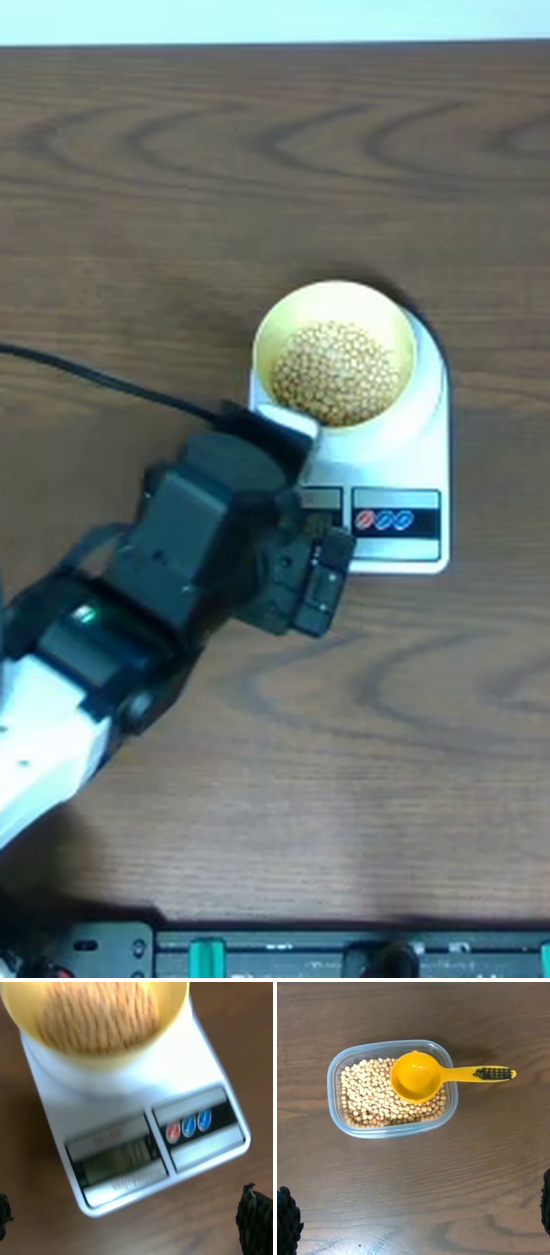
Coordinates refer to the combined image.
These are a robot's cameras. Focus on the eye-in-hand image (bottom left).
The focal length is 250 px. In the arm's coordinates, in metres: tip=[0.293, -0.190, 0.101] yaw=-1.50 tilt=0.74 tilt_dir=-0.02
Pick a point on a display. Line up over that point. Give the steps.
Display: pixel (111, 1155)
Where the gripper would land: (113, 1198)
Offset right in the image: about -0.003 m
Offset up in the image: about 0.031 m
Image right, in the arm's axes = (cos(yaw), sin(yaw)) = (cos(-1.50), sin(-1.50)) = (0.071, -0.997)
Image up, in the arm's axes = (-sin(yaw), cos(yaw)) = (0.997, 0.071)
Move = offset right * image right + offset up * image up = -0.003 * (0.071, -0.997) + 0.031 * (0.997, 0.071) = (0.031, 0.005) m
Target = tip + move = (0.293, -0.190) + (0.031, 0.005) = (0.324, -0.185) m
Distance to move = sqrt(0.031^2 + 0.005^2) = 0.031 m
Lined up before moving (within 0.02 m)? 0.031 >= 0.02, so no
